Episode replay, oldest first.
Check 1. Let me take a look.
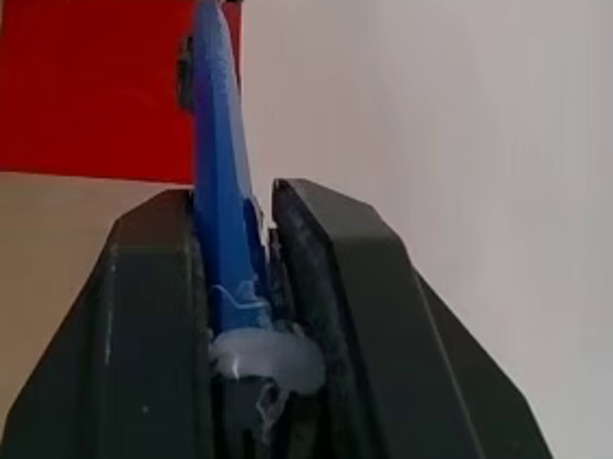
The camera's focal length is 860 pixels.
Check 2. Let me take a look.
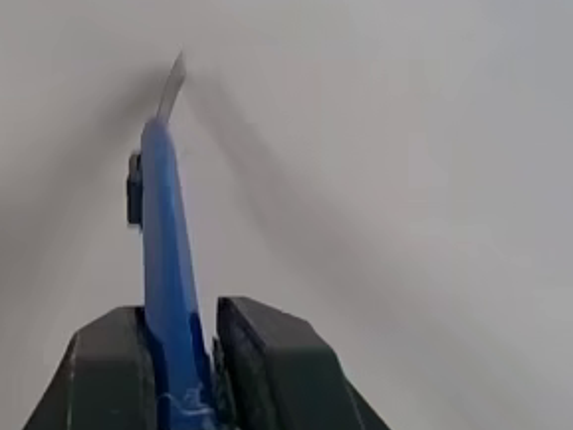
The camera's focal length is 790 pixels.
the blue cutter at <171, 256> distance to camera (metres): 0.098
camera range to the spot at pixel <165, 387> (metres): 0.077
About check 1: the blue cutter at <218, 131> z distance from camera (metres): 0.093
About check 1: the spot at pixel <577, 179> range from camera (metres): 0.266
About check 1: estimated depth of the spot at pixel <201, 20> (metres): 0.116
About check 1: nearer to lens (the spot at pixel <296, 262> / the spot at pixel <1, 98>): spot at pixel <296, 262>
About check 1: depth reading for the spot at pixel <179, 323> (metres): 0.066
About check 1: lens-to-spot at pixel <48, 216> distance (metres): 0.157
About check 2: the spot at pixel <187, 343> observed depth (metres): 0.084
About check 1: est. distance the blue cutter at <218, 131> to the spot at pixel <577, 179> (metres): 0.195
